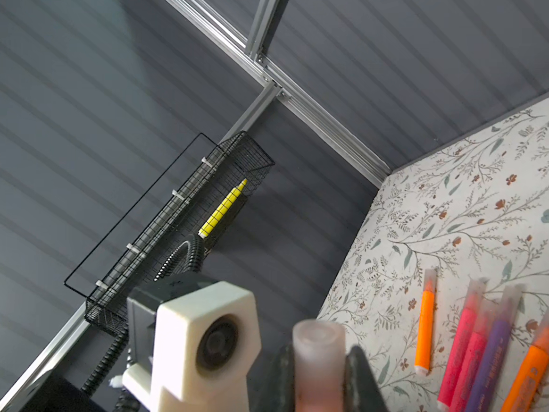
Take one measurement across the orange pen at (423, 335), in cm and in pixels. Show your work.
Real size ≈ 13.1 cm
Opposite edges: (421, 375), (429, 269)
Size in pixels = √((429 − 421)² + (375 − 269)²) = 106 px
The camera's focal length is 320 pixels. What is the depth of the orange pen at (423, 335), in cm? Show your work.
Distance = focal length × real size / size in pixels = 320 × 13.1 / 106 = 39.5 cm
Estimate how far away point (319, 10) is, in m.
0.631
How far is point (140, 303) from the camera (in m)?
0.123
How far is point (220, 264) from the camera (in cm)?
67.7
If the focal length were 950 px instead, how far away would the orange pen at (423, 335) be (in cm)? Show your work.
Distance = focal length × real size / size in pixels = 950 × 13.1 / 106 = 117.4 cm
